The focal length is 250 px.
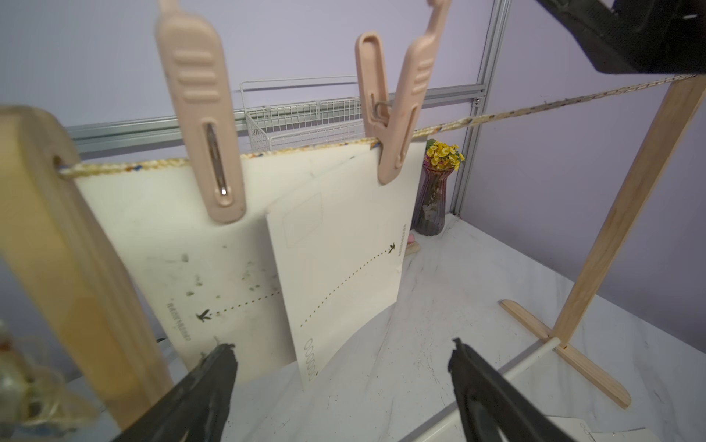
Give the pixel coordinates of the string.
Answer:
(495,115)

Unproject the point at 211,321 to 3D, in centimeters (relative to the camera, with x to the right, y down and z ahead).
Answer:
(-6.1, 4.4, 11.2)

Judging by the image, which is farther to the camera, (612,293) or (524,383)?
(612,293)

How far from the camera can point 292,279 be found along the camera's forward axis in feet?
0.360

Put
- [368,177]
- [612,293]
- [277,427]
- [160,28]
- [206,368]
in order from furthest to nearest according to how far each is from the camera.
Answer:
[612,293], [277,427], [368,177], [206,368], [160,28]

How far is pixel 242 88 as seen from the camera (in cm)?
43.2

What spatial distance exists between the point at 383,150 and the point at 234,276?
8.2 cm

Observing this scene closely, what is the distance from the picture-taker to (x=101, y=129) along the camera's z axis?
36.1cm

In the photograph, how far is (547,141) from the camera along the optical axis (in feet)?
2.170

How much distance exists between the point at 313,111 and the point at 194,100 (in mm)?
477

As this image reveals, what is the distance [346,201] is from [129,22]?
17.37 inches

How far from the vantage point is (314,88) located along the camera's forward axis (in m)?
0.500

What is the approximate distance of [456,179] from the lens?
0.904 metres

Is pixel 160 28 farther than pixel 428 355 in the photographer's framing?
No

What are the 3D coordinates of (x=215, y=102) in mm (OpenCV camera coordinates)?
(-36, -29, 67)

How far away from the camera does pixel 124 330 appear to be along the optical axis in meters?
0.087

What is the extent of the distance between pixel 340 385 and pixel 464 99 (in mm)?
771

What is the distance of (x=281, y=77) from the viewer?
18.06 inches
